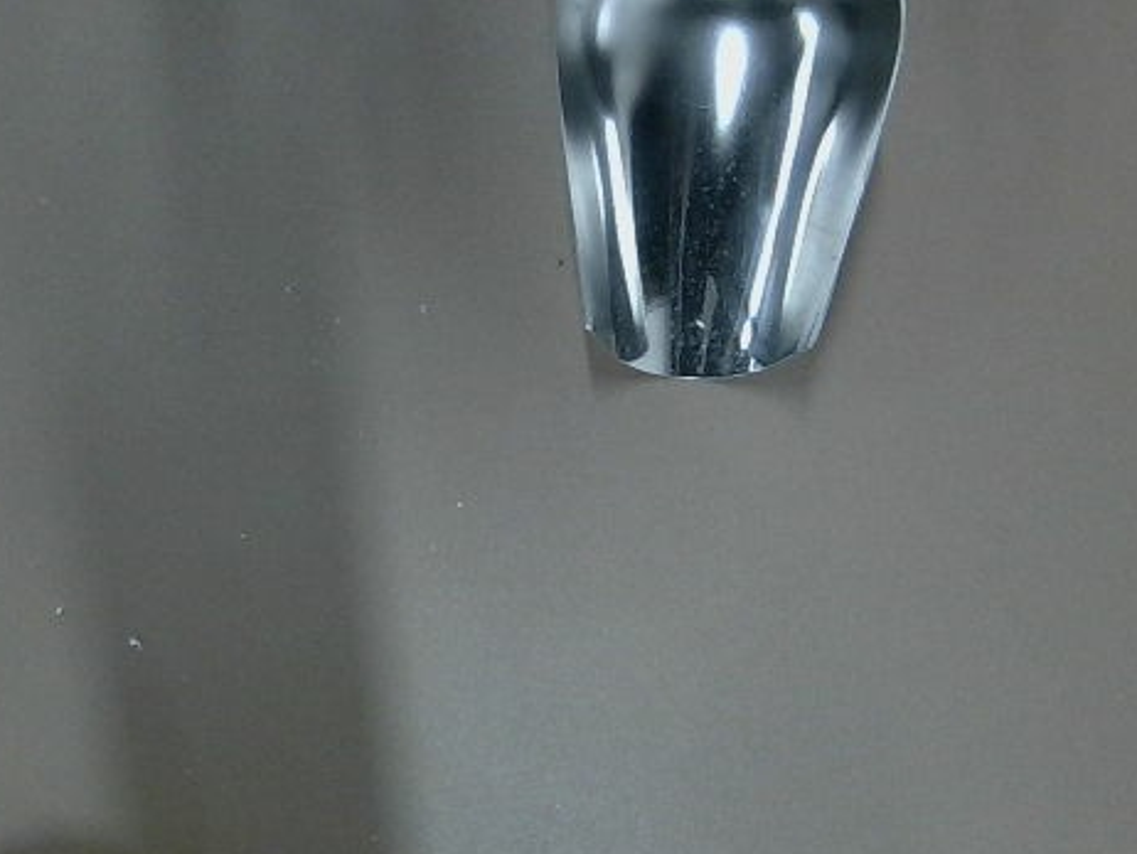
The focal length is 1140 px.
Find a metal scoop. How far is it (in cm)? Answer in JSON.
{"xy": [732, 6], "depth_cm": 32.6}
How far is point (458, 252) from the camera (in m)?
0.359
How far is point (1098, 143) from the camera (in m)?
0.350
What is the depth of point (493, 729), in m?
0.367
